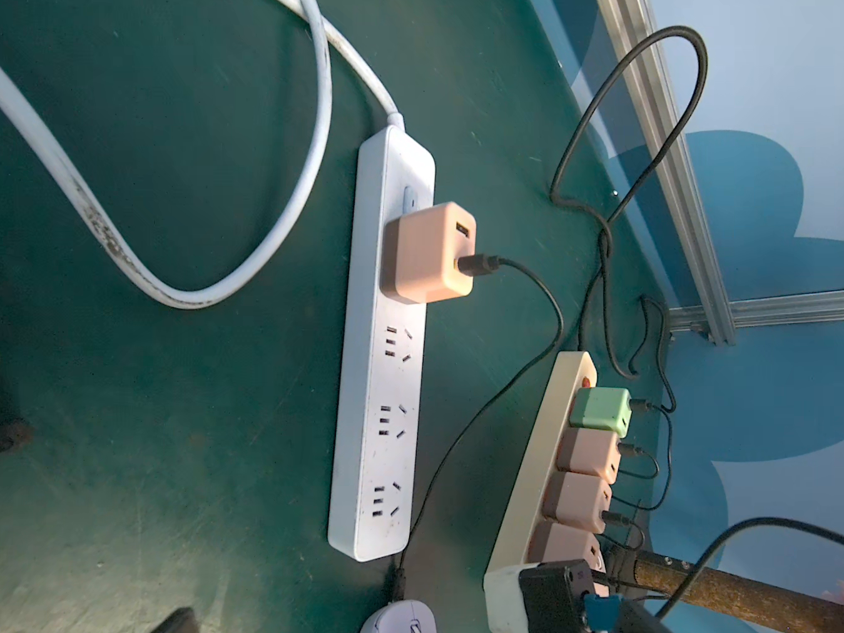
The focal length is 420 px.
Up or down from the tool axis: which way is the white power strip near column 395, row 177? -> up
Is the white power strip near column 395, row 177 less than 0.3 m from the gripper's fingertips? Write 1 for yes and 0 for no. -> 1
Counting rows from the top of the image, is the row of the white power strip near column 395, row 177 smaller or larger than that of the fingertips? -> smaller
